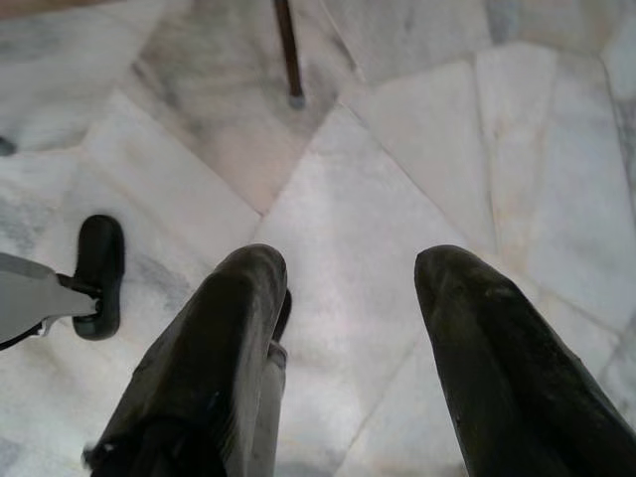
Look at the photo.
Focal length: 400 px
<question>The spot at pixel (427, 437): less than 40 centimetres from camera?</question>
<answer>no</answer>
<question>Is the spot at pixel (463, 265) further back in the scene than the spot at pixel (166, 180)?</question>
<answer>no</answer>
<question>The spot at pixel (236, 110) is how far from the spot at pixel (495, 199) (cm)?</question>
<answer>45.0 centimetres</answer>
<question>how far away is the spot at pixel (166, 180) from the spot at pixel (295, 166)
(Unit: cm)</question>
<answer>20.5 centimetres</answer>
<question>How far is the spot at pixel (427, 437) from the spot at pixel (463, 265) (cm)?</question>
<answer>68.1 centimetres</answer>
